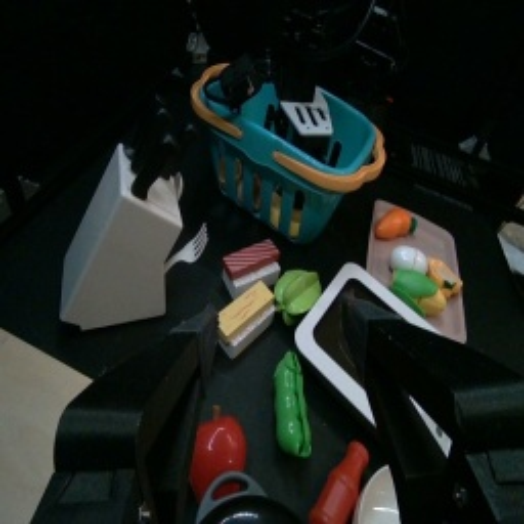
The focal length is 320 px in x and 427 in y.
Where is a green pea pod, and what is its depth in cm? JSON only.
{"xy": [293, 434], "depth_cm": 26.6}
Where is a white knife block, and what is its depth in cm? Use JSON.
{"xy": [113, 265], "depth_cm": 28.3}
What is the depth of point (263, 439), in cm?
28.2
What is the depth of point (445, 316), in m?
0.392
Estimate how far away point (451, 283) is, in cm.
39.8
